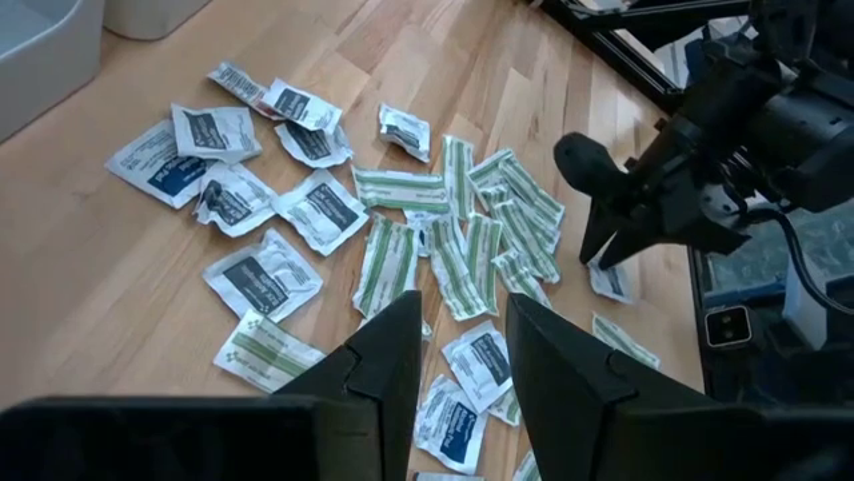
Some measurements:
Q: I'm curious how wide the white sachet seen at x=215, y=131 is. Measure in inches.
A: 2.0
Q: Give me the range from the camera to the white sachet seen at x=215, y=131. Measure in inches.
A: 11.4
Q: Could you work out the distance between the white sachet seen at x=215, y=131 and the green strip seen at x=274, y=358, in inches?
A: 6.2
